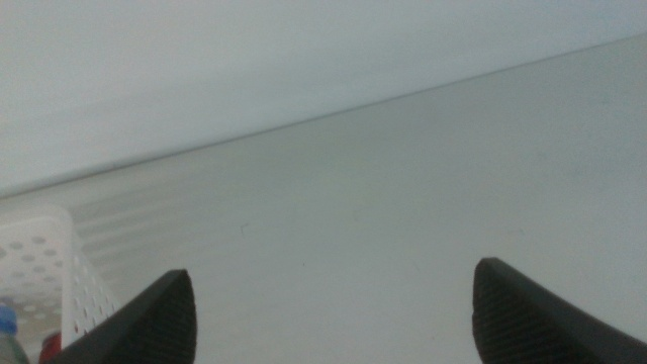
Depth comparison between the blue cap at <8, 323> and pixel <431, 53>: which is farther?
pixel <431, 53>
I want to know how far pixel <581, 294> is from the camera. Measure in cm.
42.0 centimeters
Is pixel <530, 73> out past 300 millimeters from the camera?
yes
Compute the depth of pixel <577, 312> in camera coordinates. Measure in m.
0.090 meters
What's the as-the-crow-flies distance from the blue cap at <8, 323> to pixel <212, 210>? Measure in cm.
20.3 centimeters
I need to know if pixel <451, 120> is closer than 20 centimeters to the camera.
no
